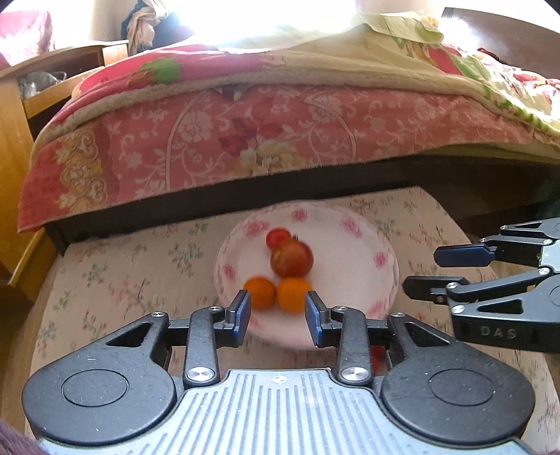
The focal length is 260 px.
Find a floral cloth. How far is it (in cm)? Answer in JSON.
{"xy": [109, 281], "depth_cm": 27.1}
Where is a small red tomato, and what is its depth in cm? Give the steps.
Position in the image: (277, 236)
Edge pixels: (266, 242), (287, 230)
Size in pixels = √((287 − 266)² + (242 − 230)²) = 24 px
Physical size ≈ 2.6 cm
Depth = focal length × physical size / size in pixels = 260 × 2.6 / 24 = 28.2 cm
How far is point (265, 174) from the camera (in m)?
0.33
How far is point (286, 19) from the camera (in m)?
0.29
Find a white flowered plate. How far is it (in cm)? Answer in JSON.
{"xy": [354, 271], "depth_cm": 27.3}
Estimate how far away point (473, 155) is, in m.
0.39
